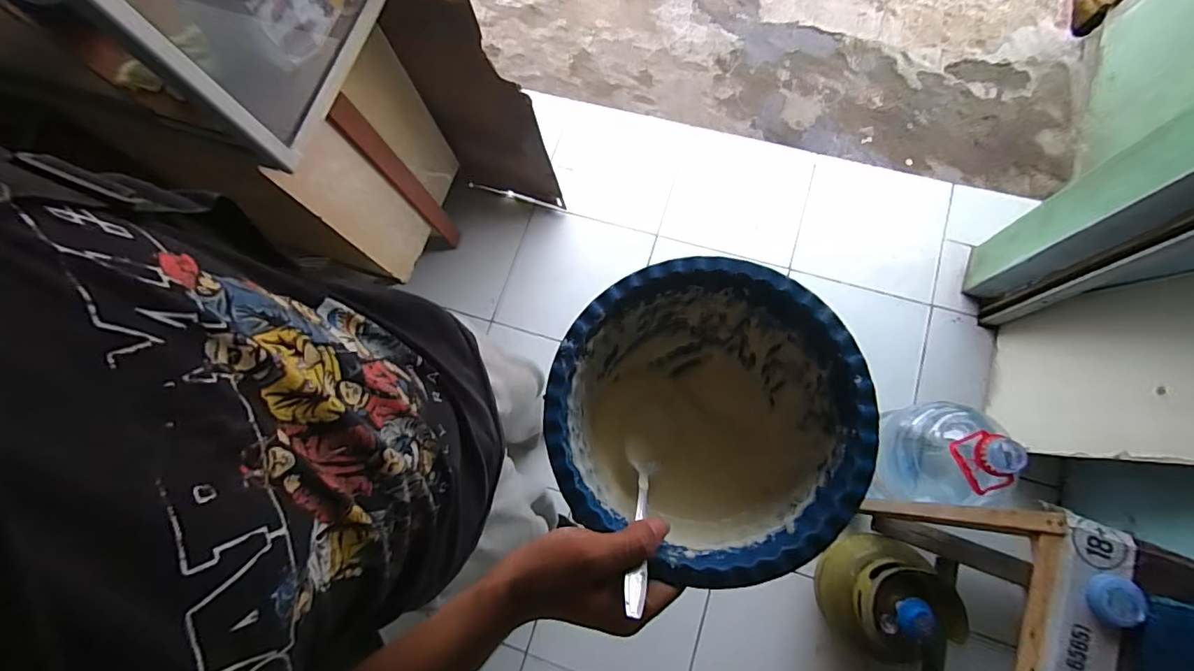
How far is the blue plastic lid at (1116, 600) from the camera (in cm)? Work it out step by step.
Opposite edges: (1086, 601), (1147, 601)
Physical size ≈ 7.8 cm
Size in pixels = 1147 - 1086 = 61 px
Focal length ≈ 510 px
Depth = focal length × physical size / size in pixels = 510 × 7.8 / 61 = 65.2 cm
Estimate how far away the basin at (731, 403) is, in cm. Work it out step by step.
Opposite edges: (542, 422), (879, 422)
Physical size ≈ 26.2 cm
Size in pixels = 879 - 542 = 337 px
Depth = focal length × physical size / size in pixels = 510 × 26.2 / 337 = 39.6 cm
